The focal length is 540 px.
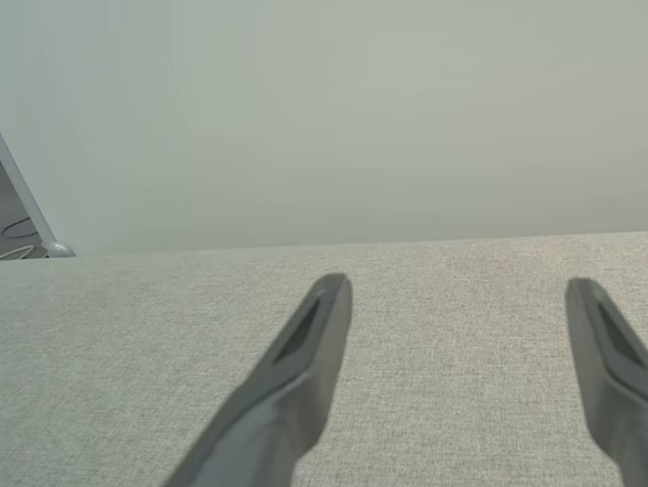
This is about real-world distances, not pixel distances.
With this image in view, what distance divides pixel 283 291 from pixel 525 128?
1.093 feet

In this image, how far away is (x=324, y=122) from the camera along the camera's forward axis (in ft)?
2.170

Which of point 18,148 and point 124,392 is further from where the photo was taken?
point 18,148

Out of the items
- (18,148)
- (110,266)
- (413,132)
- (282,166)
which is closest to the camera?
(110,266)

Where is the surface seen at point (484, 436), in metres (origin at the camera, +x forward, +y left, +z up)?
(0.252, -0.077, -0.094)

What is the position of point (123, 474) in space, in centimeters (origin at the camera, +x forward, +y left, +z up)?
(28.9, 9.6, -11.3)

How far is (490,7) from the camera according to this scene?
52.3 cm

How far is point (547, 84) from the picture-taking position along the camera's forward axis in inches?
21.14

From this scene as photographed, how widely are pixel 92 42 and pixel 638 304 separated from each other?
69.4 cm

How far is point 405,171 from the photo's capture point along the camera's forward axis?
652 mm

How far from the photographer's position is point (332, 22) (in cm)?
59.5

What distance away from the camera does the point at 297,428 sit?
86 mm

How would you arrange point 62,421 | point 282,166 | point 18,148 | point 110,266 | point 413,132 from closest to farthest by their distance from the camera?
point 62,421, point 110,266, point 413,132, point 282,166, point 18,148

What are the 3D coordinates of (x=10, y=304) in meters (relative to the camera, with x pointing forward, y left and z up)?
(0.501, 0.253, -0.050)

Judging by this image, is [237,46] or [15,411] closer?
[15,411]

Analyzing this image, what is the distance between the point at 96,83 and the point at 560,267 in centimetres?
63.8

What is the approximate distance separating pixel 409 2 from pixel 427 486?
1.571ft

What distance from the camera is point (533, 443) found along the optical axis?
24.1 cm

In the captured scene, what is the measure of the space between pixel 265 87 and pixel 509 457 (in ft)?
1.761

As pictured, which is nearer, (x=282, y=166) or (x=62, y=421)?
(x=62, y=421)

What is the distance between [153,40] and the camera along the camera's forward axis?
0.692 m

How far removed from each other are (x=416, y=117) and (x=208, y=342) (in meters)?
0.362

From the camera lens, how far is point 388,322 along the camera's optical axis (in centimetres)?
34.9
